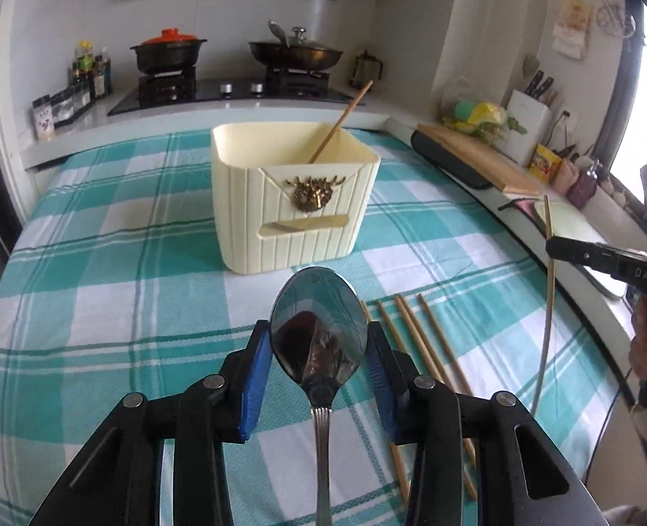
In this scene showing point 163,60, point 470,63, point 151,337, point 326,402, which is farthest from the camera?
point 470,63

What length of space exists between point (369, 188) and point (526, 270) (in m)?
0.349

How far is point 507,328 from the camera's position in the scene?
0.301 m

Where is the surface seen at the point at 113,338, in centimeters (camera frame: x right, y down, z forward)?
(-19.7, 7.2, 20.3)

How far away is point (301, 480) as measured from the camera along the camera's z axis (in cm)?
16.0

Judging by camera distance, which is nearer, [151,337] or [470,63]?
[151,337]

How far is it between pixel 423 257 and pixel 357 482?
291mm

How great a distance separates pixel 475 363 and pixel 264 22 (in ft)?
4.205

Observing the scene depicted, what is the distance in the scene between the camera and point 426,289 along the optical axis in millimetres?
327

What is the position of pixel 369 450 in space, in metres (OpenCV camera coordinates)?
(0.037, 0.149, 0.184)

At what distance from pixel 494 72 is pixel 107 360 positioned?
1.239m

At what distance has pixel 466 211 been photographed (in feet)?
1.643

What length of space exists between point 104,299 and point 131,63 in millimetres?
1069

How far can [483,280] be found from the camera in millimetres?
359

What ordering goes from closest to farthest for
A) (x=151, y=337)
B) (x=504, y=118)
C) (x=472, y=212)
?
(x=151, y=337) → (x=472, y=212) → (x=504, y=118)

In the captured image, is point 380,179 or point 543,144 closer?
point 380,179

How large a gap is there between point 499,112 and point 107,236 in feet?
3.438

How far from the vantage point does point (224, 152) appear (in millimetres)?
289

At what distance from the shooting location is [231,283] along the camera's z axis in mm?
282

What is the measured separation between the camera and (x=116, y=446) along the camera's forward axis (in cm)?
4.8

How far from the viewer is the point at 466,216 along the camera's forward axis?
0.488 m

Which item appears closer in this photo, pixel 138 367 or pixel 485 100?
pixel 138 367

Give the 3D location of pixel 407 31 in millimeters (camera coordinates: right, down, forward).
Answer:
(340, -913, 790)
